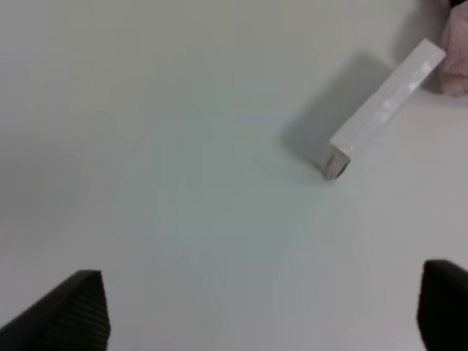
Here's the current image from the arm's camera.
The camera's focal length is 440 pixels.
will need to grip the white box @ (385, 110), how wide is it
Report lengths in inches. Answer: 1.1
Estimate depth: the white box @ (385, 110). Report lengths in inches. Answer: 17.4
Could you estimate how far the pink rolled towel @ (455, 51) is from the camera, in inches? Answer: 18.4
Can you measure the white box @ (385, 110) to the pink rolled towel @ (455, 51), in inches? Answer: 4.2
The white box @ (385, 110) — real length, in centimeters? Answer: 17.3
